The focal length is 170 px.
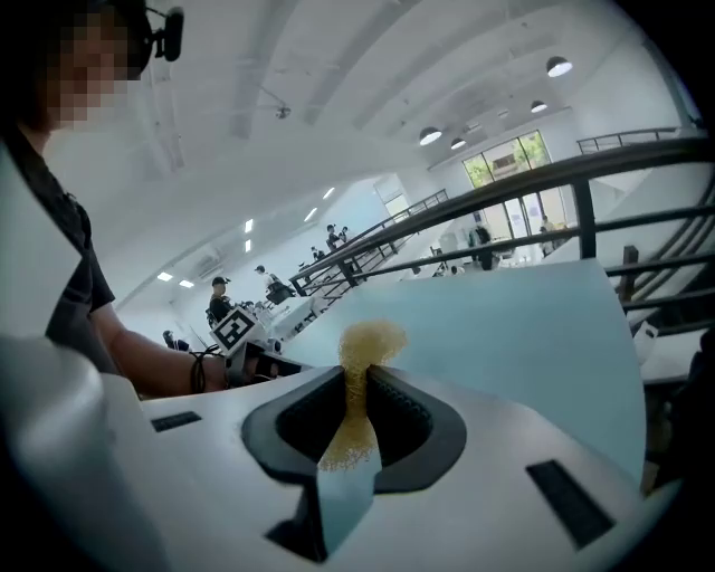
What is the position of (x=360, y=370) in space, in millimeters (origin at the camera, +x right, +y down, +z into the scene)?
(4, 54, 100)

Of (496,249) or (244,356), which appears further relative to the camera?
(496,249)

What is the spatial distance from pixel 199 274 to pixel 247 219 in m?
4.387

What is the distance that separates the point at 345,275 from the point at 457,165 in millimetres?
7756

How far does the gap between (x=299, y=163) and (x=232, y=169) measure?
1.280 meters

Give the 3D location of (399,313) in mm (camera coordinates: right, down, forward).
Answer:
(167, 107, 608)

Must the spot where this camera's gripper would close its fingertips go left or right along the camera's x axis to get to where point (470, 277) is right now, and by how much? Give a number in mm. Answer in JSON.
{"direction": "right", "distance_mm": 426}

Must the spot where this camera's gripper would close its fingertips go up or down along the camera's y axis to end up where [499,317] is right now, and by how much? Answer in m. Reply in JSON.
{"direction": "down", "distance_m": 0.028}

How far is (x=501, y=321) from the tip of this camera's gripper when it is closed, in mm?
416

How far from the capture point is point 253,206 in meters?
2.398

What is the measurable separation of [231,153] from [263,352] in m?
3.546

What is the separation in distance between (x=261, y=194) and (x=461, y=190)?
7188 mm

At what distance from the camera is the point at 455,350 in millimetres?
340

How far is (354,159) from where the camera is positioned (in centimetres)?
361.0

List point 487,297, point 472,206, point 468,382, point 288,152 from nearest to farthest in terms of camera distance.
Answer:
point 468,382 < point 487,297 < point 472,206 < point 288,152

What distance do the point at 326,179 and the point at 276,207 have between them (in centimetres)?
130.7

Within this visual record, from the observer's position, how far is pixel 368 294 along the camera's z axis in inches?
37.28

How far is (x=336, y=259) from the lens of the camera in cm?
135.2

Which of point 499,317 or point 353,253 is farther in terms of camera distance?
point 353,253

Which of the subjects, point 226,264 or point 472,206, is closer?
point 472,206

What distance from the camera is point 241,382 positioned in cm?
17.6

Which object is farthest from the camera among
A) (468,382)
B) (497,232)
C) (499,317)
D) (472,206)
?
(497,232)

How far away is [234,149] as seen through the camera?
6.675ft

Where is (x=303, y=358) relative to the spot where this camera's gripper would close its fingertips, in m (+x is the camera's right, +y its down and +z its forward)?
(-0.216, 0.266, 0.574)

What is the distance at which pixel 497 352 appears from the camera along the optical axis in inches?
10.52

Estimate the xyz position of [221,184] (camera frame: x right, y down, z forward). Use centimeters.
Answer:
(-212.0, -159.8, 203.0)

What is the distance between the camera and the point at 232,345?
191mm
